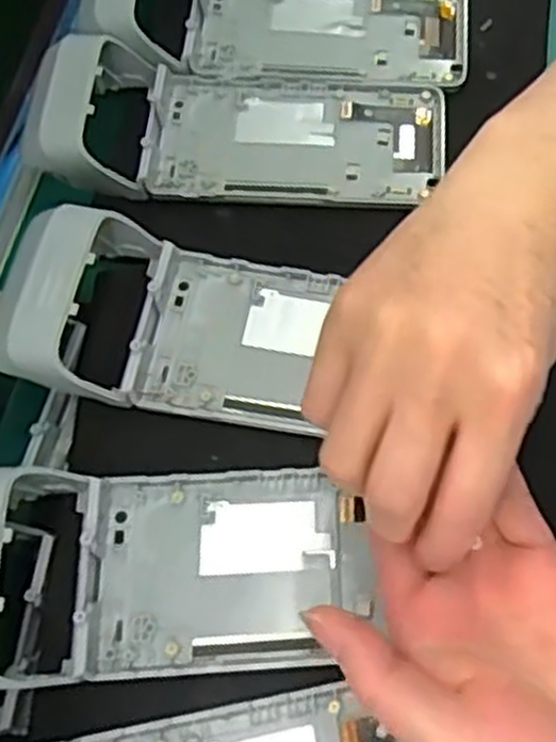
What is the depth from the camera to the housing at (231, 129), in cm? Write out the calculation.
Opposite edges: (31, 100), (443, 169)
Physical size parallel to the image plane ≈ 23.5 cm
Apparent size = √((443 − 31)² + (169 − 100)²) = 418 px
Focal length ≈ 830 px
Depth = focal length × physical size / apparent size = 830 × 23.5 / 418 = 46.7 cm
